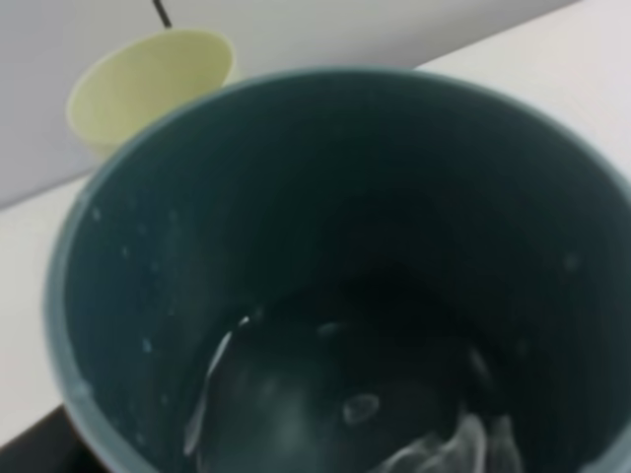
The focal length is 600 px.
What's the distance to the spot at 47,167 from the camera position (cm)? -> 30.9 centimeters
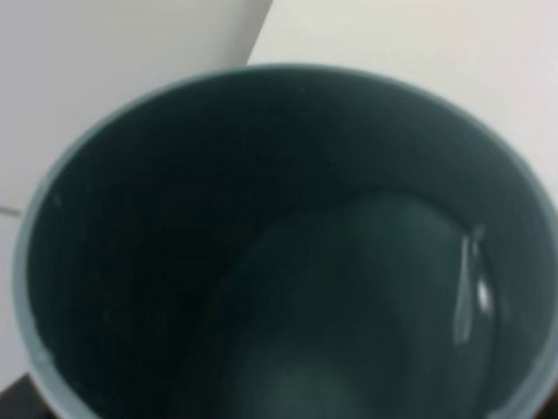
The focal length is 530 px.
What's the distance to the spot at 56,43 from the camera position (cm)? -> 36.1 centimeters
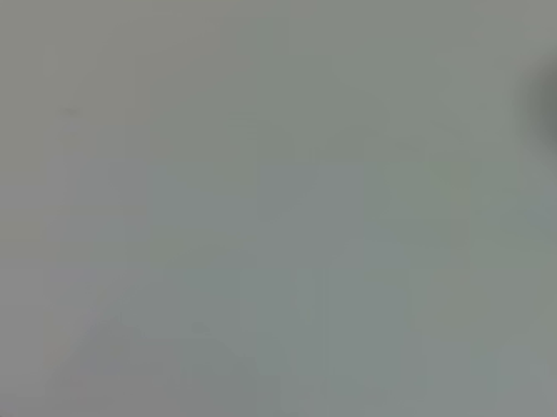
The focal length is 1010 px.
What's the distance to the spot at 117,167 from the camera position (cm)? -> 39.0 centimeters
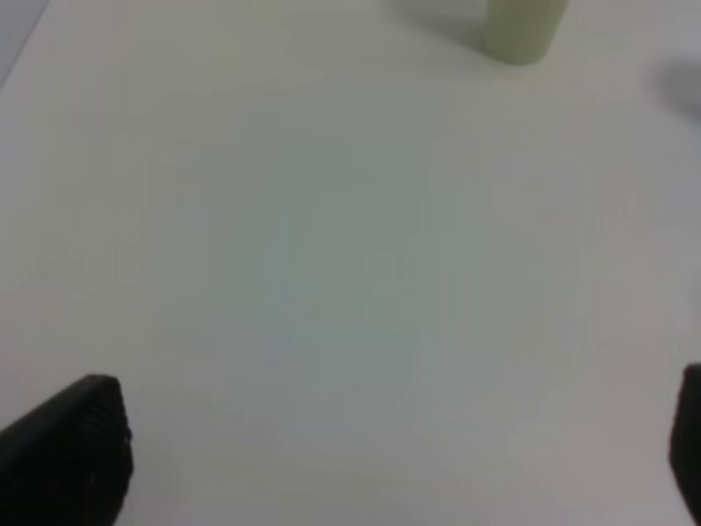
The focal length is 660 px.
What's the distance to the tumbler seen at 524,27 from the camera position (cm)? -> 45.2 centimeters
